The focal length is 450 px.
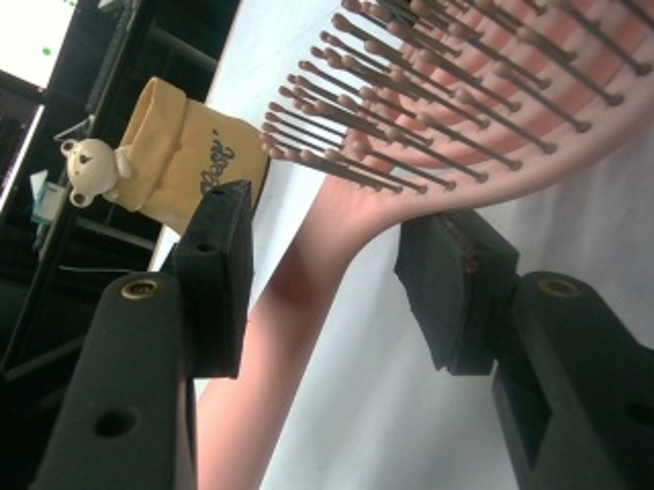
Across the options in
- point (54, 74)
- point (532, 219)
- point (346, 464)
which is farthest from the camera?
point (54, 74)

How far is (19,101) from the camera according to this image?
148.2 cm

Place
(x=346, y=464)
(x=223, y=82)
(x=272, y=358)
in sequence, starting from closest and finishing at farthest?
(x=272, y=358) → (x=346, y=464) → (x=223, y=82)

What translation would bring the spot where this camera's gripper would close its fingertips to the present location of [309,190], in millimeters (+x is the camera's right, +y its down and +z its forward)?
(-8, -23, 114)

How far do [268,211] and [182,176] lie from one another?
0.051 meters

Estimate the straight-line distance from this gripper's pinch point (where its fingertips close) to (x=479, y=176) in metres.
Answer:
0.041

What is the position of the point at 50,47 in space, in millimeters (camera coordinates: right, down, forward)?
(-1053, -750, 1623)

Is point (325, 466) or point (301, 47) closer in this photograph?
point (325, 466)

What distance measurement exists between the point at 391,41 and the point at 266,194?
107 mm

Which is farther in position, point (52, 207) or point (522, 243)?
point (52, 207)

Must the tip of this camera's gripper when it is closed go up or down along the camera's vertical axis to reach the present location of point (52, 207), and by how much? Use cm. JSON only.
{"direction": "up", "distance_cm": 9.6}

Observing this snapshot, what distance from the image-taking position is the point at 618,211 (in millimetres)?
104

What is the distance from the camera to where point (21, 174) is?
4.765 ft

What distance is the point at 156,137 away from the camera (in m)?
0.230

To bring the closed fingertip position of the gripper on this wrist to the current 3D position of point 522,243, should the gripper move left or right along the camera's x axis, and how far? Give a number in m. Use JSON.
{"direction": "right", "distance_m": 0.052}

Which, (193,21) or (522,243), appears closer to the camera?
(522,243)

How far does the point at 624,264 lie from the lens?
0.099m

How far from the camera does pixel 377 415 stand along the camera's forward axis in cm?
14.0

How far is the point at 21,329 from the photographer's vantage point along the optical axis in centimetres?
99.4

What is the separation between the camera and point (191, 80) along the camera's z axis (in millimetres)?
1706

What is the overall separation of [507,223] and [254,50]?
1.044 ft

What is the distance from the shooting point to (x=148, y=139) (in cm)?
22.8

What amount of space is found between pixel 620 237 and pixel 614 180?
0.015 meters

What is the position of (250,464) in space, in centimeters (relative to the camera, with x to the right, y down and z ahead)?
(-1.7, 4.9, 9.8)

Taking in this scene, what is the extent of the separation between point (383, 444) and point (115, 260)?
5.404 feet

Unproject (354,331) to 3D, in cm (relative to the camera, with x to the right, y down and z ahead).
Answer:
(1.0, 3.1, 16.1)
